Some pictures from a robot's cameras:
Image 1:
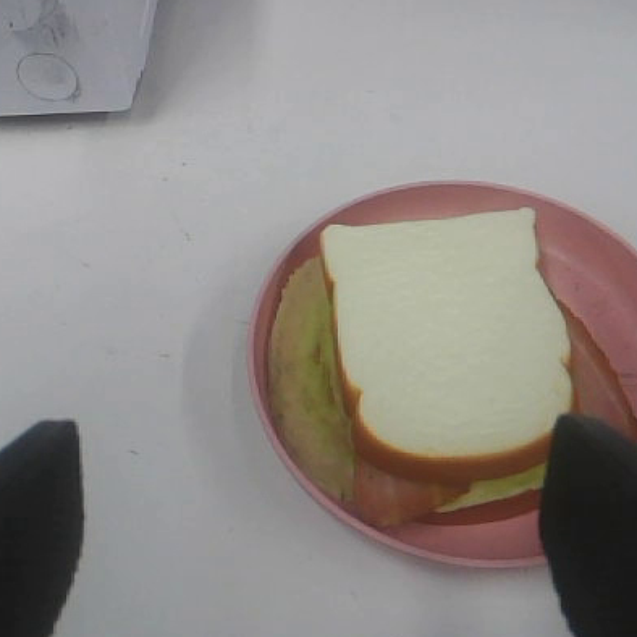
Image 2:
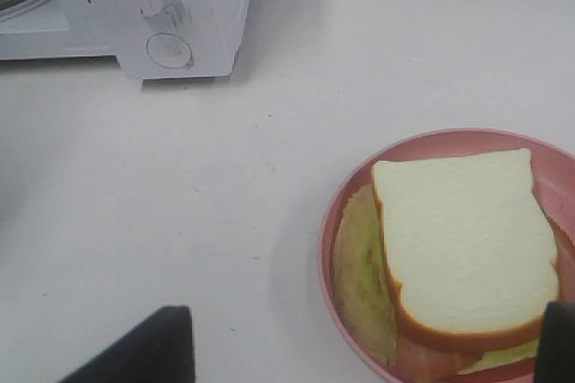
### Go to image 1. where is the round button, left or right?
left

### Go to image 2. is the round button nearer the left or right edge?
left

